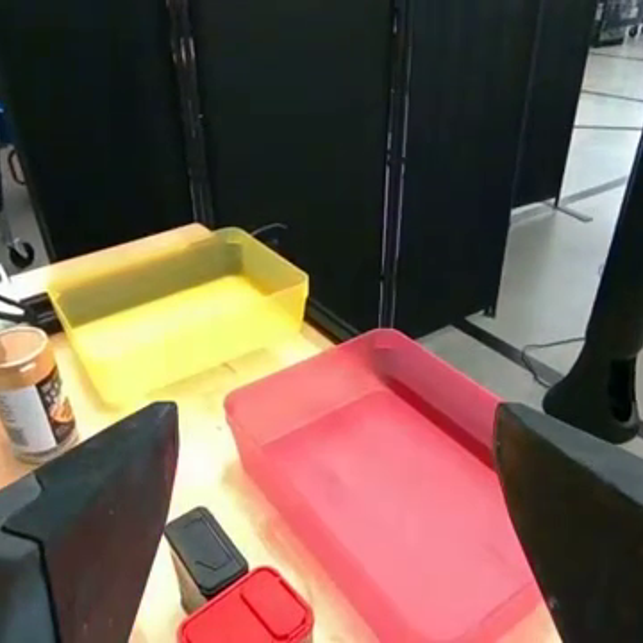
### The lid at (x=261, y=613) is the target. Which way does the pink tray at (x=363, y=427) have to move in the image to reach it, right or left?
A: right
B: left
B

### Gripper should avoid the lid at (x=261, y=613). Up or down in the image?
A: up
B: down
A

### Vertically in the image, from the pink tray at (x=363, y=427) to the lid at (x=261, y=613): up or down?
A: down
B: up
A

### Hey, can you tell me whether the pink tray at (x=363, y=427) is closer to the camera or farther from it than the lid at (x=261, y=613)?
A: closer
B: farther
B

